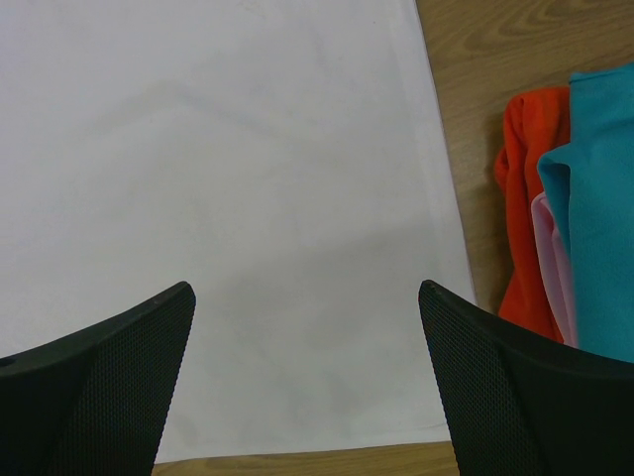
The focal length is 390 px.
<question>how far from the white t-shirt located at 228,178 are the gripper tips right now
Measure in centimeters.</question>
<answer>15.0 centimetres.</answer>
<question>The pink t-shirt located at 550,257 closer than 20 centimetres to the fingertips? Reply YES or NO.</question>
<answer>YES.</answer>
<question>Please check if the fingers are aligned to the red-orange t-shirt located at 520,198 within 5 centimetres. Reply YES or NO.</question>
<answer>NO.</answer>
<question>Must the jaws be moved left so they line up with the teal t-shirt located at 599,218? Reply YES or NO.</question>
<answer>NO.</answer>
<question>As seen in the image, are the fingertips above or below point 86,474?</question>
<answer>Above.</answer>
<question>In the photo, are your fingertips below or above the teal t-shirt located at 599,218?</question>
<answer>Below.</answer>
